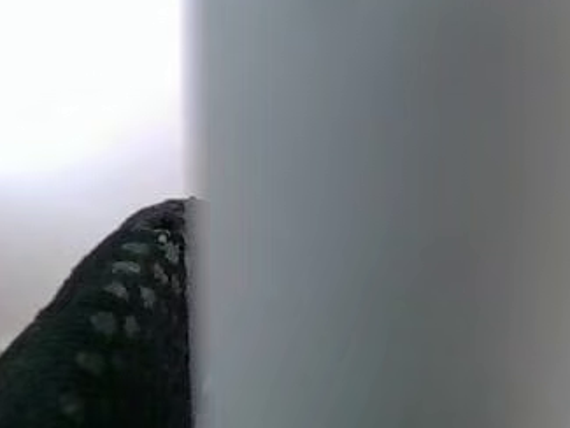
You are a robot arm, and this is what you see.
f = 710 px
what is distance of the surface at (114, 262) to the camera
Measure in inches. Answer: ~2.9 in
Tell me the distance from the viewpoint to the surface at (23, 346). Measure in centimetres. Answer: ~6.6 cm
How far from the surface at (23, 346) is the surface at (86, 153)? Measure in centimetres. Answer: ~83.5 cm
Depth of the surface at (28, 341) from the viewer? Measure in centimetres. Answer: ~6.7 cm
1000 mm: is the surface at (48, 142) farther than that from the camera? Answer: no
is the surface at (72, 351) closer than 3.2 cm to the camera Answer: no
